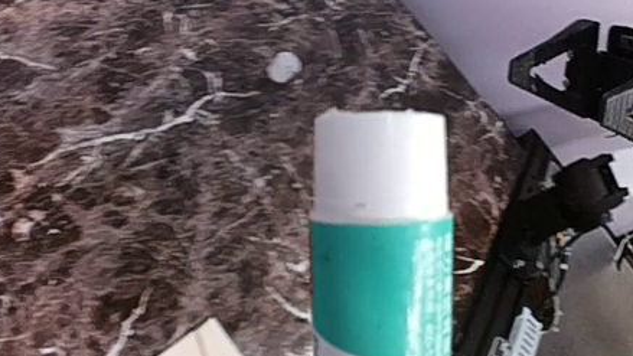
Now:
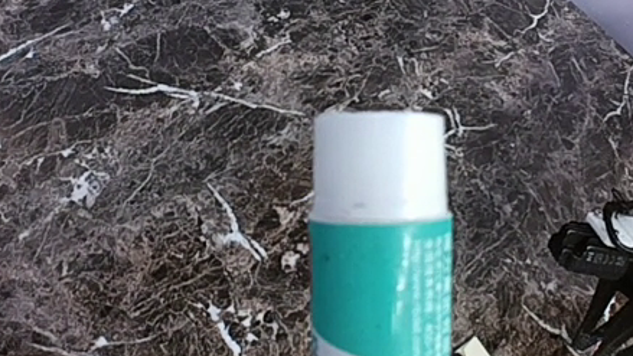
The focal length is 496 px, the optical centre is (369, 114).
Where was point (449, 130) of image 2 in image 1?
[205, 95]
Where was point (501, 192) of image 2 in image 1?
[253, 165]
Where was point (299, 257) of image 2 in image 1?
[32, 224]
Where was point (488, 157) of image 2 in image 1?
[244, 127]
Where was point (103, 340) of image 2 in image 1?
out of view
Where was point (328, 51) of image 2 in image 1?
[92, 0]
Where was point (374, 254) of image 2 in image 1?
moved
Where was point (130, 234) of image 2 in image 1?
out of view
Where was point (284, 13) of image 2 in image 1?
out of view
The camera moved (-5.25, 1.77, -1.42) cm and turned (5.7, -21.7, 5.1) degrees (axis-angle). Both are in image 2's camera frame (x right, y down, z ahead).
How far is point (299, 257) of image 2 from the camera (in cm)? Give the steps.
Match in image 1: (32, 224)
Lens distortion: too large to triangulate
Depth: about 34.1 cm
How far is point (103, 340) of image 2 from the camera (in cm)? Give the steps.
Match in image 1: out of view, so can't triangulate
Depth: about 25.9 cm
